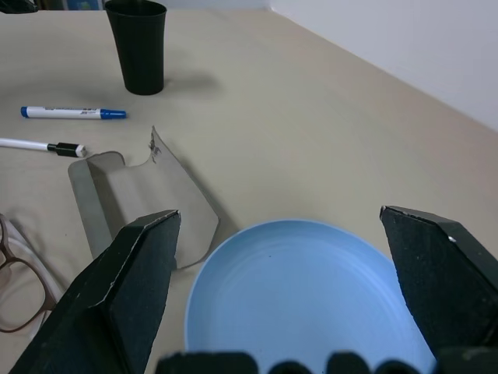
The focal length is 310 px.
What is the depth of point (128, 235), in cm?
7.6
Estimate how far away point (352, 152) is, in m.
0.423
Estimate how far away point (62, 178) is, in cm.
30.7
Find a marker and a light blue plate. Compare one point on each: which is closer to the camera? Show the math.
Marker: pixel (29, 112), depth ≈ 36.4 cm
Light blue plate: pixel (301, 291), depth ≈ 25.4 cm
Compare the depths: 25.4 < 36.4
Closer: light blue plate
